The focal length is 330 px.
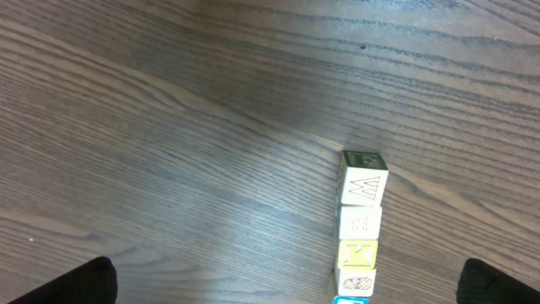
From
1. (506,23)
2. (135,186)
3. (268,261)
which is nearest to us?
(506,23)

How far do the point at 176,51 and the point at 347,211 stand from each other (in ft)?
0.55

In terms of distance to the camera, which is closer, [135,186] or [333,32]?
[333,32]

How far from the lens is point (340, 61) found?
8.98 inches

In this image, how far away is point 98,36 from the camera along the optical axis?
232 mm

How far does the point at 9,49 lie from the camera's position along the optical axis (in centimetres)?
24.0

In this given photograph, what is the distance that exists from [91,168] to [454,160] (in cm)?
29.4

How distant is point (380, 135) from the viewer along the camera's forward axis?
0.811ft

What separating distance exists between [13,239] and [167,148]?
0.19m

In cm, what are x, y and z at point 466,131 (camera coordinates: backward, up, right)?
(-24.2, 1.6, 14.9)

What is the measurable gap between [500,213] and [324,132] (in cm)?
17.0

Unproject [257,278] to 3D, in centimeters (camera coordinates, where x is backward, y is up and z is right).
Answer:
(-31.2, -12.2, -1.2)

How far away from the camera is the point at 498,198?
26.3cm

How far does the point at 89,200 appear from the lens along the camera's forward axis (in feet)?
0.94

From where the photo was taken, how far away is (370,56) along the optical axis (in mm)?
225

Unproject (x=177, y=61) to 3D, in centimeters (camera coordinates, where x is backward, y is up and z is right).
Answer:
(-23.5, 6.4, -6.5)

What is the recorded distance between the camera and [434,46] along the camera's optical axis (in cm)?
22.0

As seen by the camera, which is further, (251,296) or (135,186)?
(251,296)

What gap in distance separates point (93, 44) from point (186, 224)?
159 millimetres

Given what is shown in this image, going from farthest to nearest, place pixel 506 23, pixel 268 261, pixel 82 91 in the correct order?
pixel 268 261 → pixel 82 91 → pixel 506 23

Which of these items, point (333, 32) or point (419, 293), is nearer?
point (333, 32)

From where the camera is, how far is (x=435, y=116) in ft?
0.78

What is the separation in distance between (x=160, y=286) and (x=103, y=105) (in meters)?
0.18
